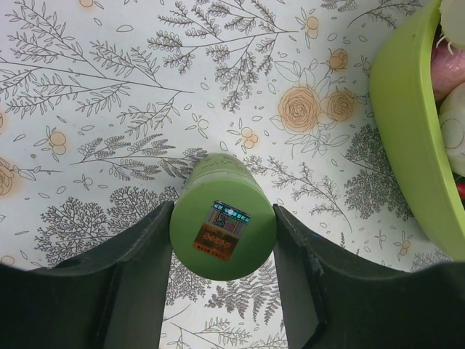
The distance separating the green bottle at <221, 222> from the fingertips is 0.8 in.
